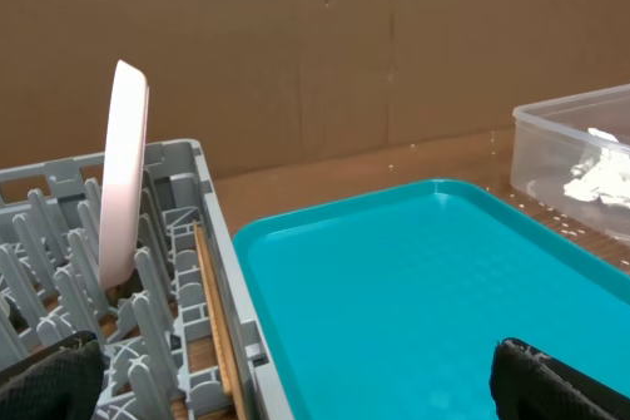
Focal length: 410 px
Counting only the direction the gripper points, the grey dish rack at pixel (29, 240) is ahead of the jaw tips by 23.6cm.
To be in line with the grey dish rack, the fingertips should slide 23.7cm left.
